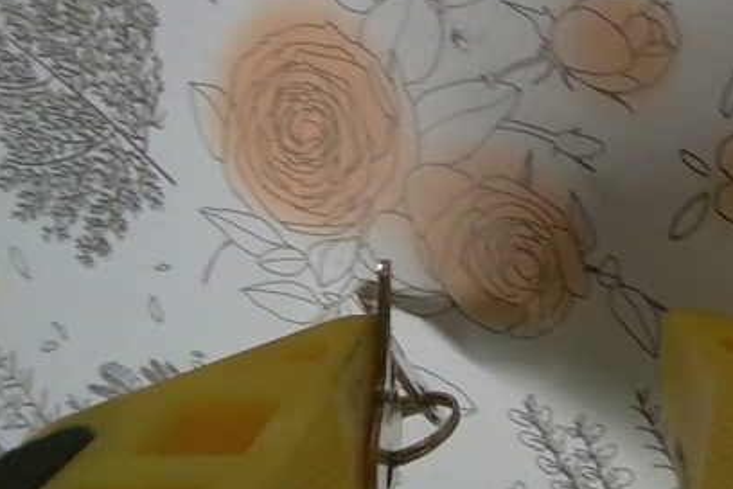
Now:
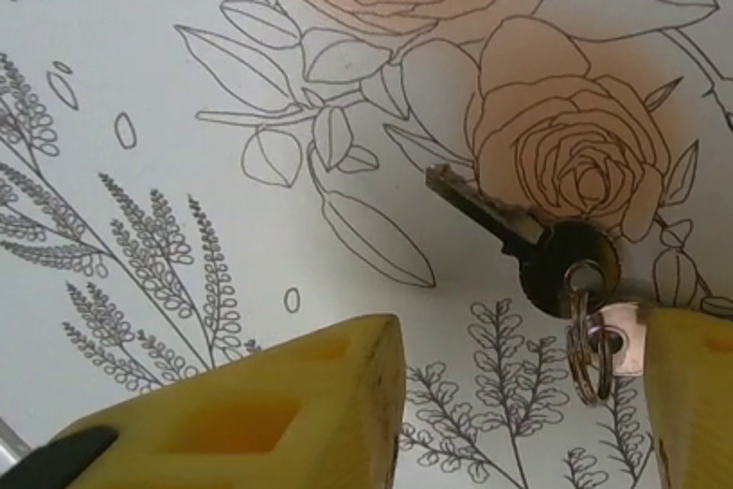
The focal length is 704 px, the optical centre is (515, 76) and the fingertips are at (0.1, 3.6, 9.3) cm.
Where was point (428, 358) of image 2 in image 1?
[506, 481]
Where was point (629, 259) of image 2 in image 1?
[591, 313]
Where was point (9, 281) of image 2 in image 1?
out of view
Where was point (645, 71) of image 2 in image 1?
[506, 159]
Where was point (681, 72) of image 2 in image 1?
[528, 147]
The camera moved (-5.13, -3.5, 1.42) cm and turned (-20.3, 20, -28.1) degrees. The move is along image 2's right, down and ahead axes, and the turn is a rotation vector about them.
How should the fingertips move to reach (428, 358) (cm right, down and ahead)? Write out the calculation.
Match in image 1: (506, 481)
Lens distortion: small
With the camera's turn undone = (506, 481) rotated by (20.3, -20, 28.1) degrees = (139, 118)
Disparity in x = 139 − 428 = -289 px
Pixels from centre = 139 − 515 = -376 px
Depth = (focal length × move right − pixels from centre × move ahead) ÷ disparity = (704 × (-5.13) − (-376) × 1.42) ÷ (-289) = (-3611.52 − (-533.92)) ÷ (-289) = -3077.6 ÷ (-289) = 10.6 cm
Right of the camera = (x − centre x) × depth ÷ focal length = (428 − 515) × 10.6 ÷ 704 = -1.3 cm
Down from the camera = (y − centre y) × depth ÷ focal length = (358 − 76) × 10.6 ÷ 704 = 4.2 cm
From the fingertips = (right, down, depth) − fingertips = (-1.3, 4.2, 10.6) − (0.1, 3.6, 9.3) = (-1.4, 0.6, 1.3) cm
Would closing now pinch that exact spot? maybe
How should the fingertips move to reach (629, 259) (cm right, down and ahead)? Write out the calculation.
Match in image 1: (591, 313)
Lens distortion: small
With the camera's turn undone = (591, 313) rotated by (20.3, -20, 28.1) degrees = (291, 14)
Disparity in x = 291 − 629 = -338 px
Pixels from centre = 291 − 515 = -224 px
Depth = (focal length × move right − pixels from centre × move ahead) ÷ disparity = (704 × (-5.13) − (-224) × 1.42) ÷ (-338) = (-3611.52 − (-318.08)) ÷ (-338) = -3293.44 ÷ (-338) = 9.7 cm
Right of the camera = (x − centre x) × depth ÷ focal length = (629 − 515) × 9.7 ÷ 704 = 1.6 cm
Down from the camera = (y − centre y) × depth ÷ focal length = (259 − 76) × 9.7 ÷ 704 = 2.5 cm
From the fingertips = (right, down, depth) − fingertips = (1.6, 2.5, 9.7) − (0.1, 3.6, 9.3) = (1.5, -1.1, 0.4) cm
Would closing now pinch that exact spot? maybe
